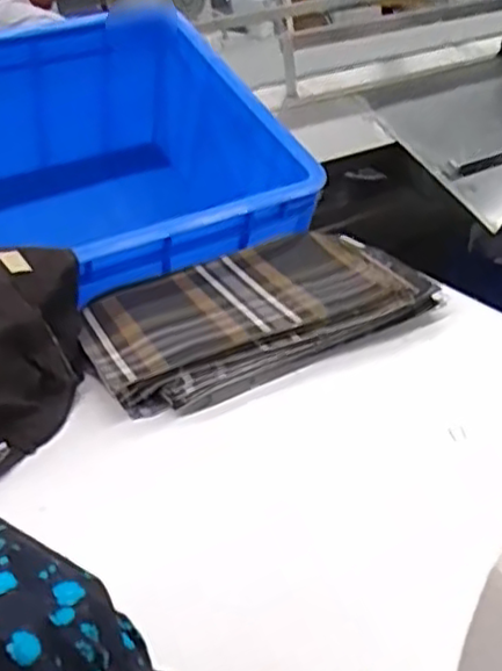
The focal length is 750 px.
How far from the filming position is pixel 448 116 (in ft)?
3.951

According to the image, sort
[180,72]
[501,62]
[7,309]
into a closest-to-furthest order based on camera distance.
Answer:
1. [7,309]
2. [180,72]
3. [501,62]

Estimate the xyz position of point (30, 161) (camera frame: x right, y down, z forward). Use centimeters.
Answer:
(-27.8, -21.9, 93.8)

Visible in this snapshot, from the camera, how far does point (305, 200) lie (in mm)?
743

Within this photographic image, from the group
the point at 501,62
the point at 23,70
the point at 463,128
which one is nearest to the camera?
the point at 23,70

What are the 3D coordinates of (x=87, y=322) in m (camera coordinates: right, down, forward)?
(-0.139, -0.012, 0.634)

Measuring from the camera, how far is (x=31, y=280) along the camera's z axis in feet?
1.977

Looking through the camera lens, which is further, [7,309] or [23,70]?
[23,70]

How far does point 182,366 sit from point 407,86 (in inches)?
34.49

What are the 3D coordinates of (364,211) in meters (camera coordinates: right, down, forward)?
(0.321, -0.350, 2.103)

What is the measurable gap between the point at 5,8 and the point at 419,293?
5.624 ft

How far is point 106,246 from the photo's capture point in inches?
25.71

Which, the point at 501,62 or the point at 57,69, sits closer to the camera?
the point at 57,69

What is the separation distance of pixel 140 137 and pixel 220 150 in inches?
4.28

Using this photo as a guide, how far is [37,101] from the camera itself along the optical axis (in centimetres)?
88.0

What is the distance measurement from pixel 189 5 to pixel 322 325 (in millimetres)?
1608

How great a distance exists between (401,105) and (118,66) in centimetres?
51.4

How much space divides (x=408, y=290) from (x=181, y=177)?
49.4cm

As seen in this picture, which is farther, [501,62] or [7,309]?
[501,62]

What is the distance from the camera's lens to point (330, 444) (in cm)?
58.1

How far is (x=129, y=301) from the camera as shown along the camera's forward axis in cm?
65.3

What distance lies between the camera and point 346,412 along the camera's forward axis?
58.7 cm

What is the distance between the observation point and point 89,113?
92.8cm
